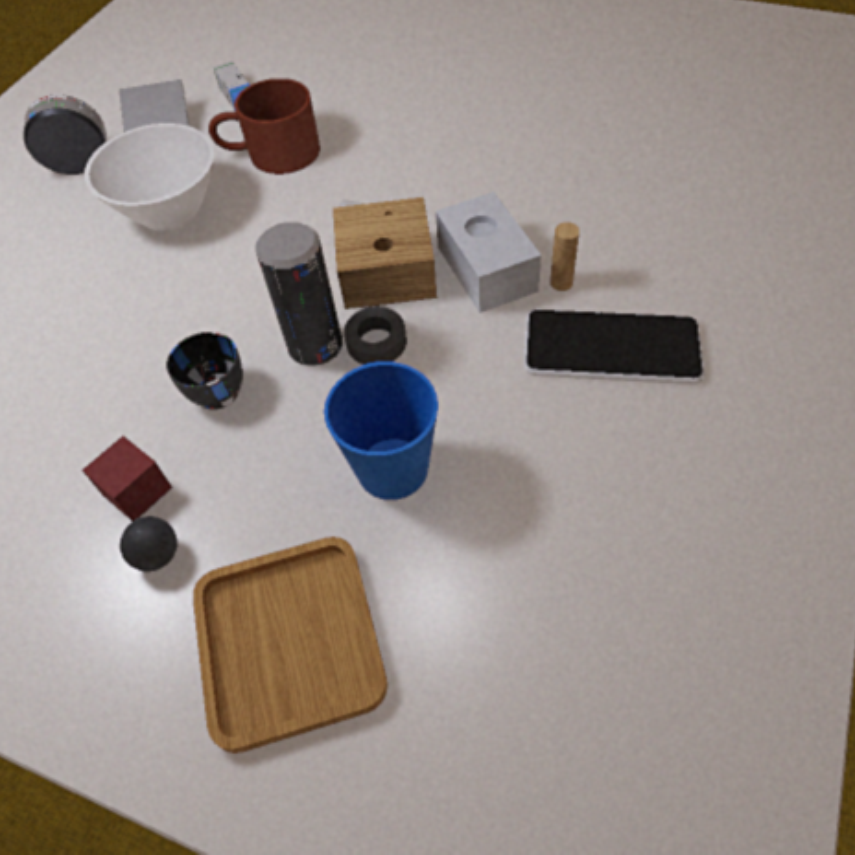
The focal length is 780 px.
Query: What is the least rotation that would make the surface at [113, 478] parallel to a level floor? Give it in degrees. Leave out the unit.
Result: 1
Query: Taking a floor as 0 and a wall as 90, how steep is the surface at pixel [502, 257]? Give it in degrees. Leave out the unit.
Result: 1
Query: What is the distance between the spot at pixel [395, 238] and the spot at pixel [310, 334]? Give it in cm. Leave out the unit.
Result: 13.5
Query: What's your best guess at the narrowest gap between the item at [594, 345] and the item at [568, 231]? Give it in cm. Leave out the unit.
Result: 3.1
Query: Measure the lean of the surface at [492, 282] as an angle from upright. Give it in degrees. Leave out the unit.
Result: 1
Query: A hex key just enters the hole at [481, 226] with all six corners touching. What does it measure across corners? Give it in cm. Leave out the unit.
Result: 3.2
